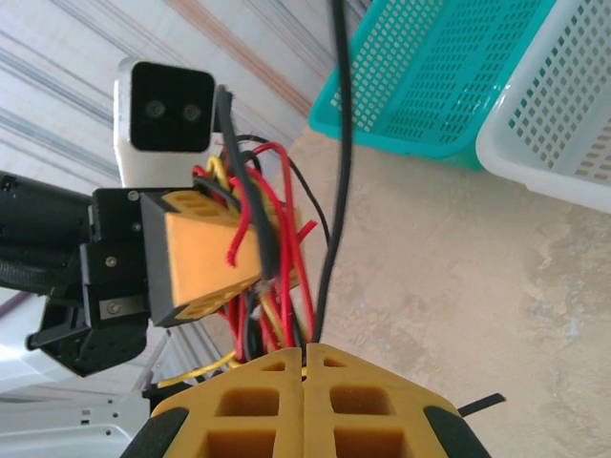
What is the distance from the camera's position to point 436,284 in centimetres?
42.0

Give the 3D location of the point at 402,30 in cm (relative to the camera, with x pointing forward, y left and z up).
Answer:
(55.3, -14.7, 29.1)

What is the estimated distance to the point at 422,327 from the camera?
0.412 m

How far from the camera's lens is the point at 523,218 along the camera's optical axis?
38.2 centimetres

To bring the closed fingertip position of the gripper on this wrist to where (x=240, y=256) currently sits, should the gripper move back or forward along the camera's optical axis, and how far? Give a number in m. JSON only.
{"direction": "forward", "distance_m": 0.038}

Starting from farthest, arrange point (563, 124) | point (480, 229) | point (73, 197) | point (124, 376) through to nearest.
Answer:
point (124, 376) > point (480, 229) > point (563, 124) > point (73, 197)

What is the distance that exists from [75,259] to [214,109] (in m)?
0.128

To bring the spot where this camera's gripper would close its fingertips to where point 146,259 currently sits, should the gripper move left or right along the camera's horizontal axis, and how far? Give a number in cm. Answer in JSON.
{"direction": "left", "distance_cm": 7.0}

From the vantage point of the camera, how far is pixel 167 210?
0.141 metres

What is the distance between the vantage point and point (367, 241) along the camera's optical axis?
1.681 ft

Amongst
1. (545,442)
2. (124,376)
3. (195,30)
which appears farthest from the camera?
(124,376)

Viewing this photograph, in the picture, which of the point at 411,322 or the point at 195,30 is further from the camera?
the point at 195,30

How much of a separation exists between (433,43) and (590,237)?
0.370 meters

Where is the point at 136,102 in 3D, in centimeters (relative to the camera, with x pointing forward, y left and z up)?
(17.0, 7.6, 5.6)

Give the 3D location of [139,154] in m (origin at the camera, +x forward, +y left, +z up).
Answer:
(0.182, 0.079, 0.035)

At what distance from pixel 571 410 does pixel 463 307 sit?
0.120 metres

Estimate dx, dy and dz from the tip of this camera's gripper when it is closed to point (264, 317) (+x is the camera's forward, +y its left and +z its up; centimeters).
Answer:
(4.2, 1.5, 0.1)

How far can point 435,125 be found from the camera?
0.500 m

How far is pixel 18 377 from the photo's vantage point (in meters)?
0.281

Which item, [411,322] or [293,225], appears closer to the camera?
[293,225]

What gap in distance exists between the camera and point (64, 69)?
1.823 ft

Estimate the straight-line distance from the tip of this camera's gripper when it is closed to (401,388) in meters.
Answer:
0.030

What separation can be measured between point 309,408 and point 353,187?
520 millimetres

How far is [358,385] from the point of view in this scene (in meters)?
0.072

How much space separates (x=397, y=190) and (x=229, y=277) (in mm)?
412

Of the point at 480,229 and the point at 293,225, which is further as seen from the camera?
the point at 480,229

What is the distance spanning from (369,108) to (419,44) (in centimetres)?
12.7
